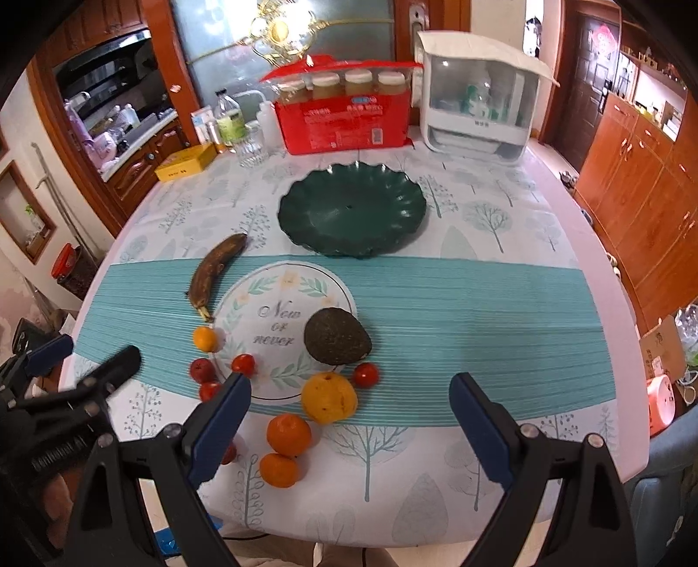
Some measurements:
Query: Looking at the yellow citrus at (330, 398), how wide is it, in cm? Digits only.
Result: 5.2
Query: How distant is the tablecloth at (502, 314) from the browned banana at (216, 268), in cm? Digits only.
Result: 40.7
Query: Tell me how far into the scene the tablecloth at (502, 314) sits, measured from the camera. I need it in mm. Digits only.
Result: 308
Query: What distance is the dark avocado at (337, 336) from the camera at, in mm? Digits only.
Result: 266
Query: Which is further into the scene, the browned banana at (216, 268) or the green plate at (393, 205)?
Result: green plate
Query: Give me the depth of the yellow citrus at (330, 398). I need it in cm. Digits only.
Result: 22.9
